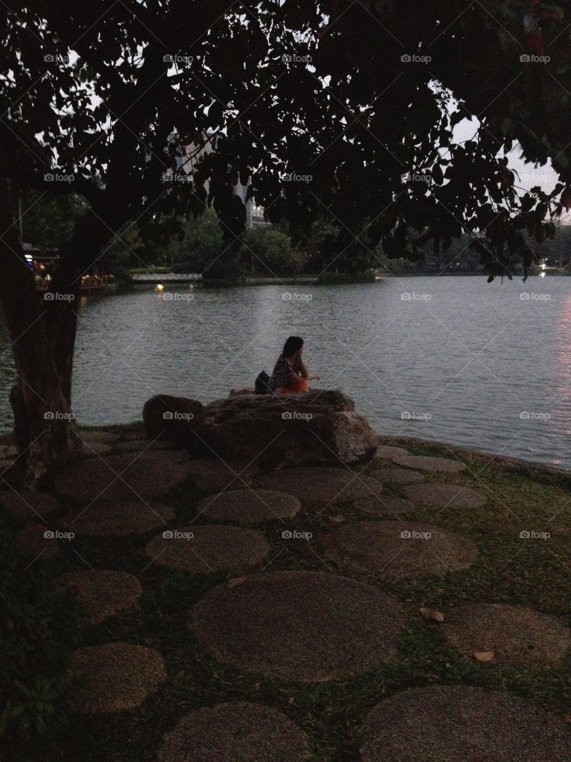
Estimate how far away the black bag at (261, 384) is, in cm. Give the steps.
Edges: (263, 370), (261, 394)
True size ≈ 32.6 cm
Size in pixels = √((263 − 261)² + (394 − 370)²) = 24 px
Focal length ≈ 630 px
Distance from the camera = focal length × true size ÷ size in pixels = 630 × 32.6 ÷ 24 = 855.8 cm
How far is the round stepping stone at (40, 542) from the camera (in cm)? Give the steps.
Edges: (18, 541), (57, 541)
True size ≈ 27.7 cm
Size in pixels = 57 − 18 = 39 px
Distance from the camera = focal length × true size ÷ size in pixels = 630 × 27.7 ÷ 39 = 447.5 cm
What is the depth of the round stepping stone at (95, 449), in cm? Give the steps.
Edges: (82, 446), (111, 451)
True size ≈ 33.0 cm
Size in pixels = √((111 − 82)² + (451 − 446)²) = 29 px
Distance from the camera = focal length × true size ÷ size in pixels = 630 × 33.0 ÷ 29 = 716.9 cm
